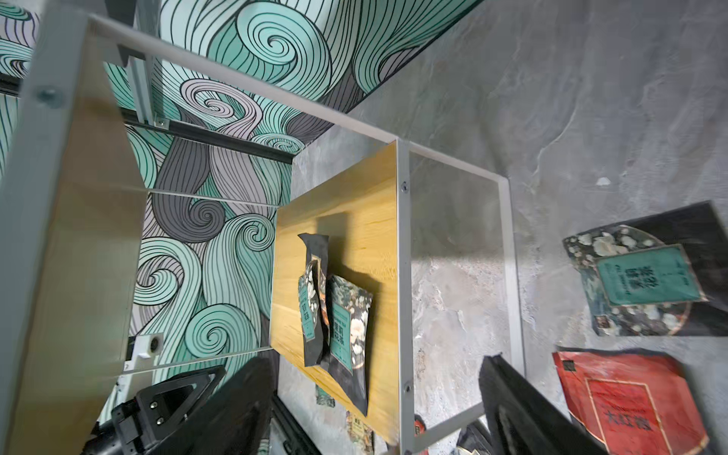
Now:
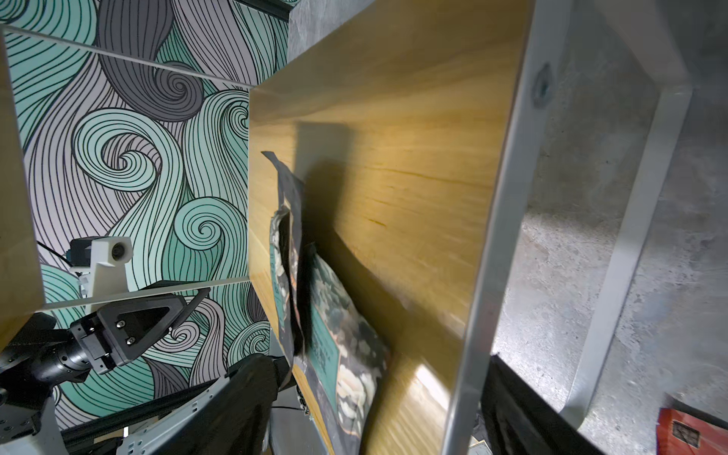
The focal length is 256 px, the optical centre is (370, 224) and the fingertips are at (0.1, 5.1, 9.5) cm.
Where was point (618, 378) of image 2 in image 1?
[532, 347]
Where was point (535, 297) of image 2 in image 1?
[477, 311]
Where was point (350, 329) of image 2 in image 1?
[354, 296]
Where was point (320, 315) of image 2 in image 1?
[339, 303]
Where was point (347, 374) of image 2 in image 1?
[355, 323]
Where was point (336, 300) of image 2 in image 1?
[346, 289]
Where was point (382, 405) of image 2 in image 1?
[373, 332]
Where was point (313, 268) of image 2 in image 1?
[332, 283]
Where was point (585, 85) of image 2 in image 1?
[468, 183]
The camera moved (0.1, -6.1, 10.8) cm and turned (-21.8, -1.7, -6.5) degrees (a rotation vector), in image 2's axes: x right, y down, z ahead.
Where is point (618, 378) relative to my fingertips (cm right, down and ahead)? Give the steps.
Same point in image 1: (532, 347)
Lens distortion: small
Corrected for the turn = (532, 347) rotated by (21.8, 1.7, 6.5) degrees = (516, 258)
Shift in y = 258 - 378 = -120 px
Pixels from centre = 258 - 224 = 34 px
Depth = (focal length · move down - pixels from centre · move ahead) / shift = (256 · (-6.1) - 34 · 10.8) / (-120) = (-1561.6 - 367.2) / (-120) = -1928.8 / (-120) = 16.1 cm
Right of the camera ≈ 15.6 cm
Down from the camera ≈ 9.1 cm
Offset = (right, down, depth) - fingertips = (15.6, 9.1, 16.1) - (0.1, 5.1, 9.5) = (15.5, 4.0, 6.6) cm
Would the fingertips close on that exact spot? no
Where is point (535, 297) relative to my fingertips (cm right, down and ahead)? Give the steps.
Same point in image 1: (477, 311)
Lens distortion: small
Corrected for the turn = (477, 311) rotated by (21.8, 1.7, 6.5) degrees = (475, 222)
Shift in y = 222 - 297 = -75 px
Pixels from centre = 222 - 224 = -2 px
Depth = (focal length · move down - pixels from centre · move ahead) / shift = (256 · (-6.1) - (-2) · 10.8) / (-75) = (-1561.6 - (-21.6)) / (-75) = -1540 / (-75) = 20.5 cm
Right of the camera ≈ 13.2 cm
Down from the camera ≈ 5.5 cm
Offset = (right, down, depth) - fingertips = (13.2, 5.5, 20.5) - (0.1, 5.1, 9.5) = (13.1, 0.4, 11.0) cm
Would the fingertips close on that exact spot? no
